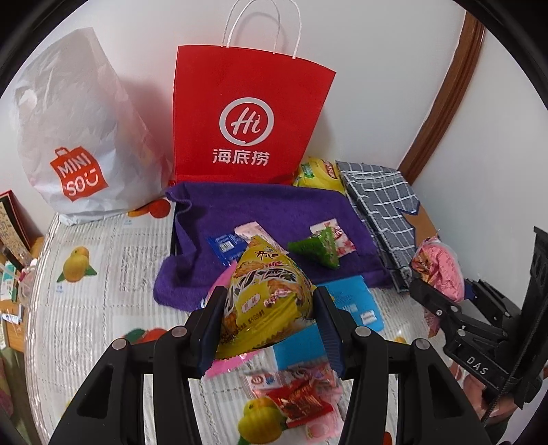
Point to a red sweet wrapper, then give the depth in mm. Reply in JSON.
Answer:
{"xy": [297, 407], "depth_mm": 160}

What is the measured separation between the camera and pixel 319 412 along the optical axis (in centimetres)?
16.7

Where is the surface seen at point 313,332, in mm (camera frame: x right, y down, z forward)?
(46, 100, 204)

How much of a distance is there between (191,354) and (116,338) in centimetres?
21.9

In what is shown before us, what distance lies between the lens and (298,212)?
0.400 m

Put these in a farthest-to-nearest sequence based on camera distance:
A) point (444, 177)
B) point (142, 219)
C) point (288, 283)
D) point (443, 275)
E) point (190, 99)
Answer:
point (444, 177), point (142, 219), point (190, 99), point (443, 275), point (288, 283)

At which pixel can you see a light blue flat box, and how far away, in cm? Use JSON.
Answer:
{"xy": [357, 300], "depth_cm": 23.9}

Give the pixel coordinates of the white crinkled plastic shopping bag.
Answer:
(78, 136)

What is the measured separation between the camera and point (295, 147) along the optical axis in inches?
13.21

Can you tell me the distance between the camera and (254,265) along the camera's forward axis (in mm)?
112

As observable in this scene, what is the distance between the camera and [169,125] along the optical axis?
32.9cm

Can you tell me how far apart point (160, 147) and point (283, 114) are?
0.243 meters

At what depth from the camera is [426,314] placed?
139 millimetres

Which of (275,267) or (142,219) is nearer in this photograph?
(275,267)

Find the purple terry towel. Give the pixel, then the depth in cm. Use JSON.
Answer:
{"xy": [274, 212], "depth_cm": 38.6}

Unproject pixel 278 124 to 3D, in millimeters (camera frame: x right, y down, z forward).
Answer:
(13, -177, 296)

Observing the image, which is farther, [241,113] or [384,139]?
[384,139]

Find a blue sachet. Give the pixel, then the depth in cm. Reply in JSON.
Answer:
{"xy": [227, 245], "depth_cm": 29.6}

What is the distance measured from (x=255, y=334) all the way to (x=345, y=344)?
3.9cm

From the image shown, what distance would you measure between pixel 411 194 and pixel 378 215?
227 mm

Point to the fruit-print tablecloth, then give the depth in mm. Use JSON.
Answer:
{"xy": [95, 308], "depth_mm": 199}

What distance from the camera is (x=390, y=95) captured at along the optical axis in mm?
378

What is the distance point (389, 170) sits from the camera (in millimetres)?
509
